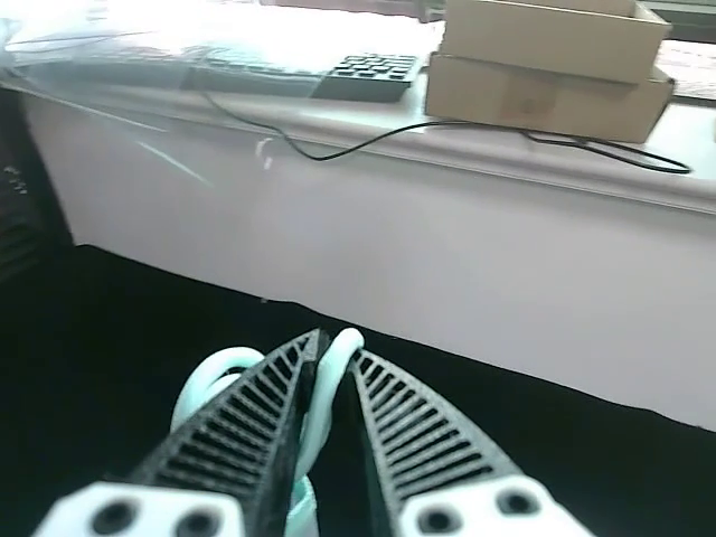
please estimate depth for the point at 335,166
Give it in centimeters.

I'd say 50.6 cm.

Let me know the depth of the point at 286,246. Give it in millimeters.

Depth: 603 mm.

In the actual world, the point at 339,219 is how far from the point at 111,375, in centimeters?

Roughly 32.2 cm.

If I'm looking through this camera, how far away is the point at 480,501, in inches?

It's 3.0 in away.

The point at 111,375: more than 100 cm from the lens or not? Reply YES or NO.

NO

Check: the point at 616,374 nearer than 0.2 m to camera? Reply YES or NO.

NO

